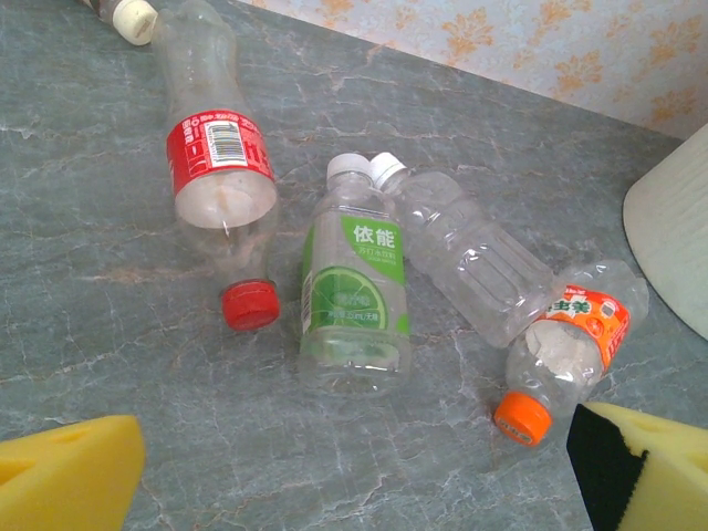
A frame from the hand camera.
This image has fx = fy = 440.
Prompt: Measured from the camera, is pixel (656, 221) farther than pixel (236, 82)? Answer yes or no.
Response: Yes

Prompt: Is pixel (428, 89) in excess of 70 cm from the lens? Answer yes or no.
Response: No

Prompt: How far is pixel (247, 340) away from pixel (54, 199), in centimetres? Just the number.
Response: 14.9

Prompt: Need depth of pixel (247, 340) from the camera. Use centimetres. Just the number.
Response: 26.4

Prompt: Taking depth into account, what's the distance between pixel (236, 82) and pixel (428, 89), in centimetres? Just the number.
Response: 22.7

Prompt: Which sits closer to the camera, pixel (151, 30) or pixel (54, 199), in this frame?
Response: pixel (54, 199)

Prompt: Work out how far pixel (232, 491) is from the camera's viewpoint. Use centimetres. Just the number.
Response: 22.3

